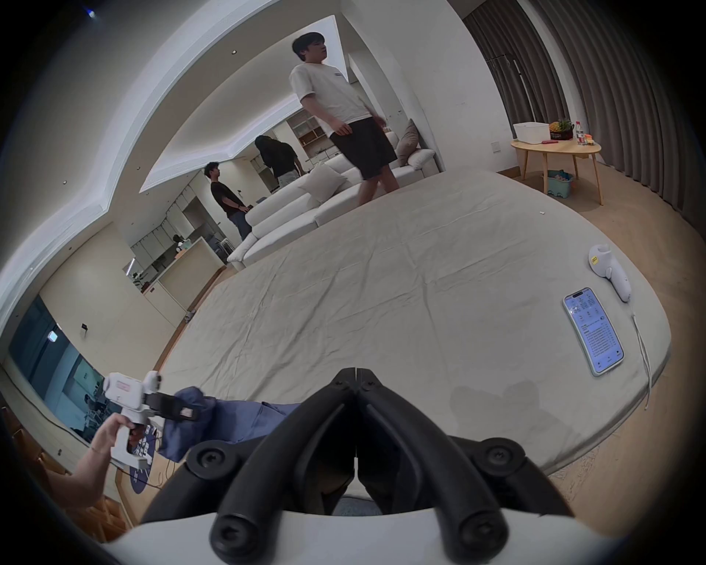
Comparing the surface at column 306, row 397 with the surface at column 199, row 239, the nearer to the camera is the surface at column 306, row 397.
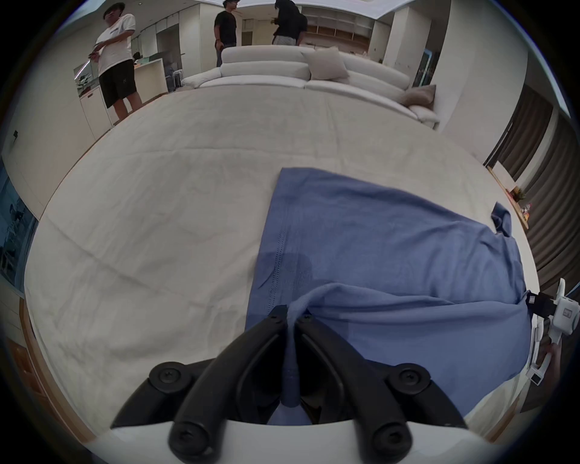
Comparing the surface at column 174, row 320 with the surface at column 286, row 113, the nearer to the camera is the surface at column 174, row 320.
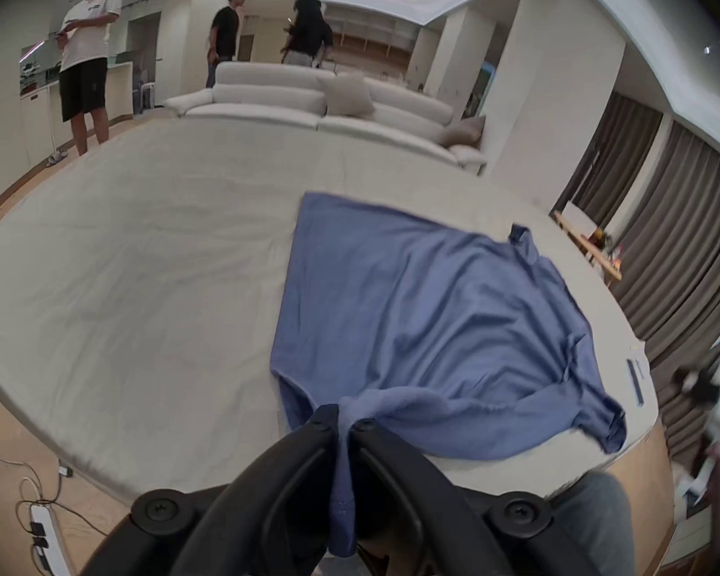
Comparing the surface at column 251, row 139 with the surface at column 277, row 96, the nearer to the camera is the surface at column 251, row 139.
